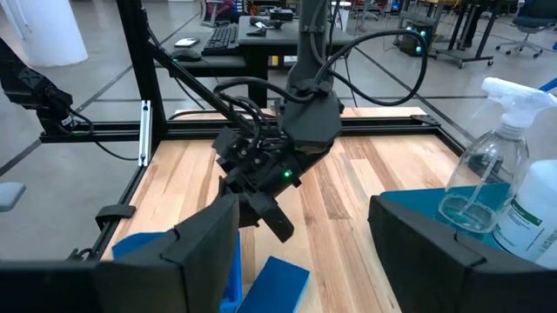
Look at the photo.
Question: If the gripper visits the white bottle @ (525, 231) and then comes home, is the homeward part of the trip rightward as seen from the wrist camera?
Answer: no

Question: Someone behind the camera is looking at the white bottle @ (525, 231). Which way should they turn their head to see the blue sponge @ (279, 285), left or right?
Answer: left

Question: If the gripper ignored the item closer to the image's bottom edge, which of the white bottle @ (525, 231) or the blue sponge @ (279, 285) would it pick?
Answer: the white bottle

